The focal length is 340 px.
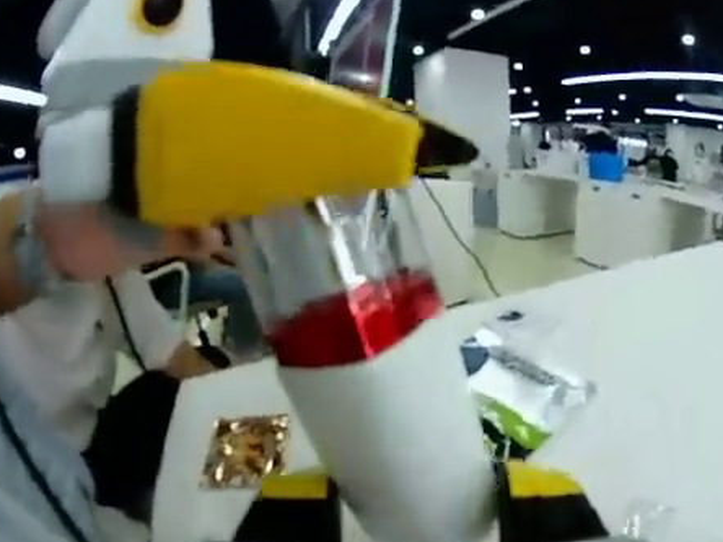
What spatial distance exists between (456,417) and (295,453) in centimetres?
16.3

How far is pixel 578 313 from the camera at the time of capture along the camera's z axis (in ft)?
1.03

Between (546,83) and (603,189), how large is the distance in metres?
3.59

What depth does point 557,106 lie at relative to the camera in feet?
14.83

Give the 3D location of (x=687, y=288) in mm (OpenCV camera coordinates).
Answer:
(460, 7, 320)

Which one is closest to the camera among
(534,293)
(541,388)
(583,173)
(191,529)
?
(191,529)

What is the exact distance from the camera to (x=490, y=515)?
78 mm

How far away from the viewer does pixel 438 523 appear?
71 mm

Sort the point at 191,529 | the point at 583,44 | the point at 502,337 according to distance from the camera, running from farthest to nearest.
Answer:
the point at 583,44, the point at 502,337, the point at 191,529

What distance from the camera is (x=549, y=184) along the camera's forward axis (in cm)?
309.0

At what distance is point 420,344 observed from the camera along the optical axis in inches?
2.80

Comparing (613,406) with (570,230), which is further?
(570,230)

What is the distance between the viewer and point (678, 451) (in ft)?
0.39

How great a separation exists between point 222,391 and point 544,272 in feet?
8.57

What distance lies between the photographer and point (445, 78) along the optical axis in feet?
12.31

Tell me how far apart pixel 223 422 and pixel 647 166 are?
5.90m

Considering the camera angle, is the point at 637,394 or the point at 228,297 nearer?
the point at 637,394

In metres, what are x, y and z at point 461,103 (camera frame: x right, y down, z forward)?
(1.168, -2.179, 3.846)

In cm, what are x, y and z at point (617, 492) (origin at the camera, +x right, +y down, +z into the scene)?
(13.5, 11.8, 11.5)

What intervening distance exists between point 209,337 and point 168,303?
403 millimetres

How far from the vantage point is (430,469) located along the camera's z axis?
2.67 inches

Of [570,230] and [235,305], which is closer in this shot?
[235,305]

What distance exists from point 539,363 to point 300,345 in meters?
0.24
